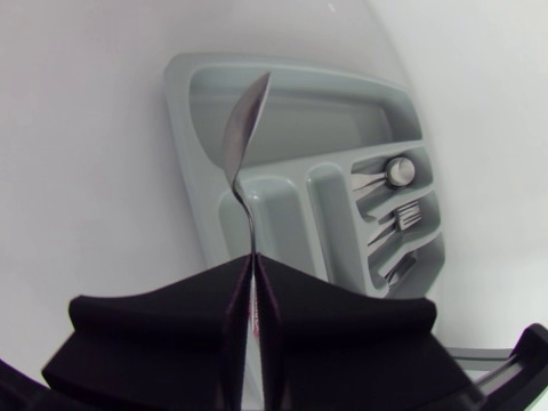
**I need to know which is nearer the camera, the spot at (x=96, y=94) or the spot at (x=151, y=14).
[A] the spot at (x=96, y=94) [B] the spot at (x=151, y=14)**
A

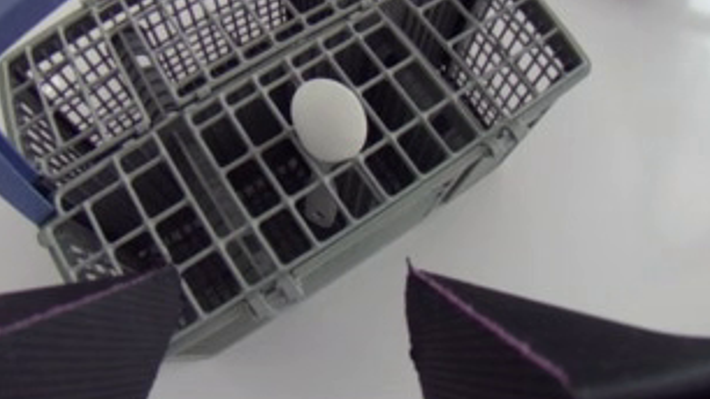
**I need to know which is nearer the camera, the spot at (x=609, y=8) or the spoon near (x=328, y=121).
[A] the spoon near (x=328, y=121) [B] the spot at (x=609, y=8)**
A

